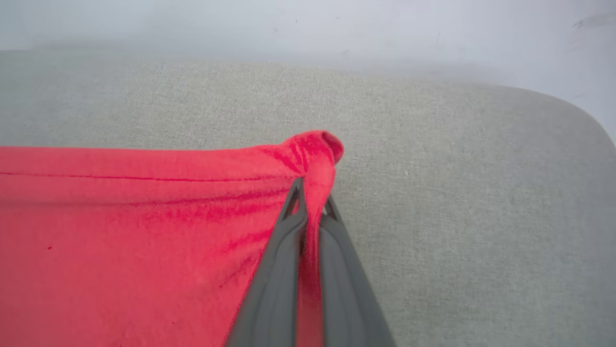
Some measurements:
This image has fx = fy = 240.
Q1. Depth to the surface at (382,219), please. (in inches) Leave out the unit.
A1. 8.3

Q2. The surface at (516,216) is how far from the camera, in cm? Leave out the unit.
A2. 20.9

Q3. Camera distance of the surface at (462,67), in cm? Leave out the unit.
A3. 41.1

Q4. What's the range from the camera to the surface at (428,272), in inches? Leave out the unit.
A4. 7.5

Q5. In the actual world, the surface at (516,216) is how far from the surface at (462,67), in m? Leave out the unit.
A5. 0.316

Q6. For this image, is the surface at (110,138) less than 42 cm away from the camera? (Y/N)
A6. Y.

